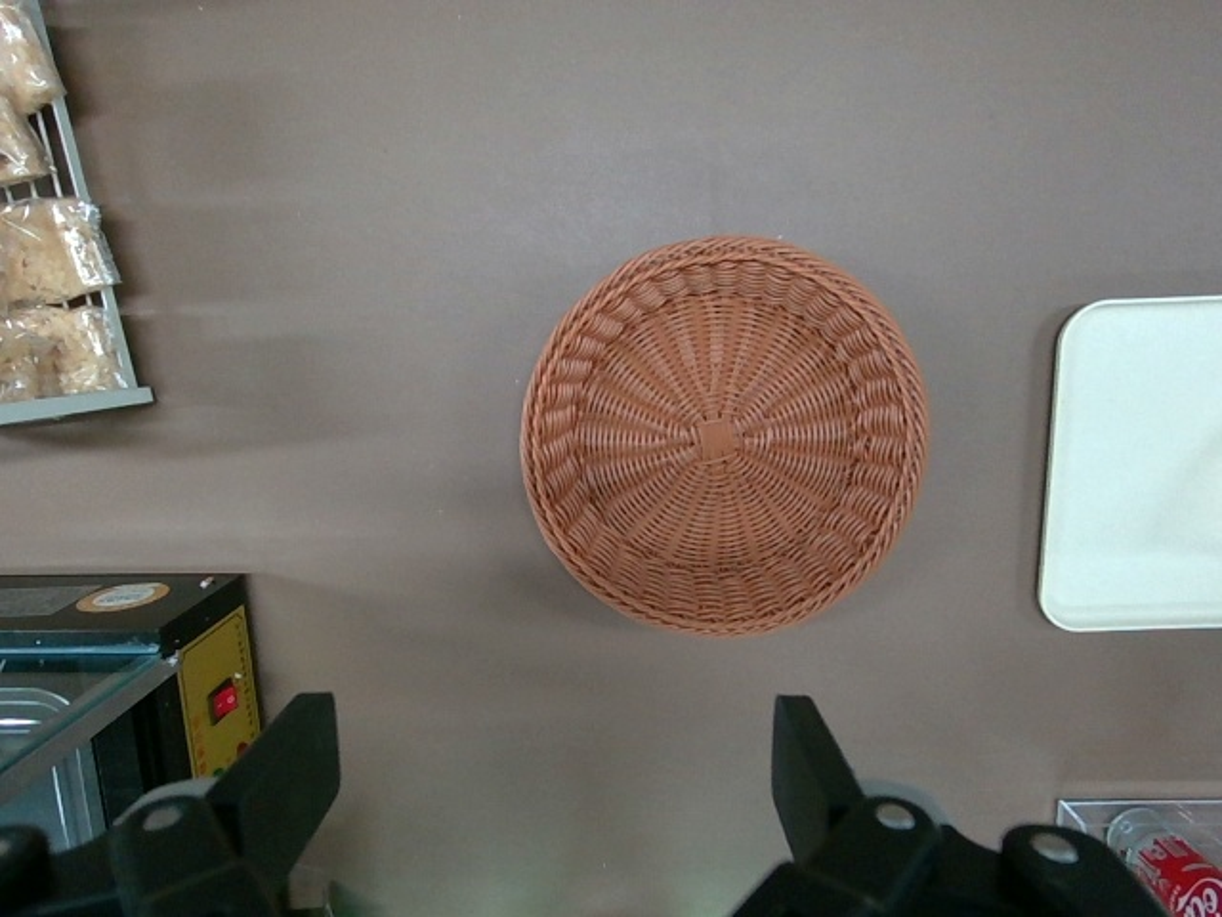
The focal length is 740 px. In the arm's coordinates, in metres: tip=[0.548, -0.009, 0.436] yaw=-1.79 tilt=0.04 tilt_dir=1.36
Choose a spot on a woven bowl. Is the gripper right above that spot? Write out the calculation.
Woven bowl: pixel (722, 419)
Where the gripper would land: (619, 445)
Offset right in the image: about 0.079 m
Offset up in the image: about 0.021 m
Image right, in the arm's axes = (cos(yaw), sin(yaw)) = (cos(-1.79), sin(-1.79)) = (-0.217, -0.976)
Image up, in the arm's axes = (-sin(yaw), cos(yaw)) = (0.976, -0.217)
Move = offset right * image right + offset up * image up = 0.079 * (-0.217, -0.976) + 0.021 * (0.976, -0.217) = (0.003, -0.082) m
New position = tip + move = (0.548, -0.009) + (0.003, -0.082) = (0.551, -0.091) m
Distance to move = sqrt(0.003^2 + (-0.082)^2) = 0.082 m
Lined up (within 0.02 m)? 0.082 >= 0.02, so no
